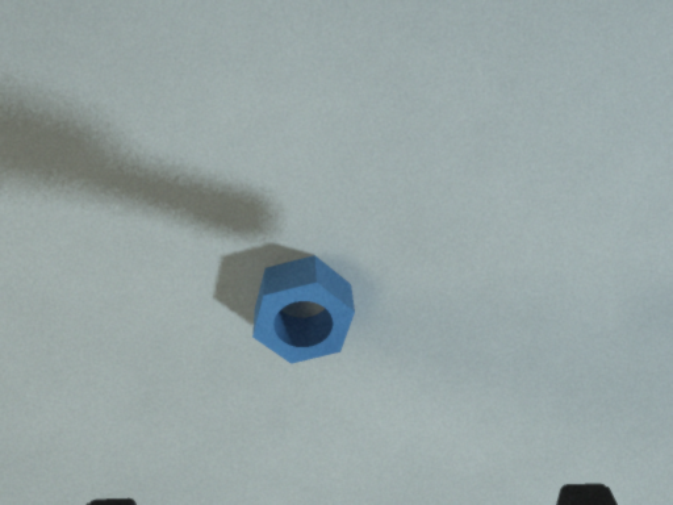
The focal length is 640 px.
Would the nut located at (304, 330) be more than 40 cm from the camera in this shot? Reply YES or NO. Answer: NO
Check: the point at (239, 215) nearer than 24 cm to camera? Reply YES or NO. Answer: YES
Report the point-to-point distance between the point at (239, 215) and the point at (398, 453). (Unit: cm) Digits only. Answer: 11.1
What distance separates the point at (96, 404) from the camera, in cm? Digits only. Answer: 20.7
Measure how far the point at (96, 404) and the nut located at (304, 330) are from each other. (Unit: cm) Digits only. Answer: 7.6
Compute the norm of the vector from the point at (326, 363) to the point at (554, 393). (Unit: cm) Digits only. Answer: 8.0
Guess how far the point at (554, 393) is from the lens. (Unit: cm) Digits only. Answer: 21.8
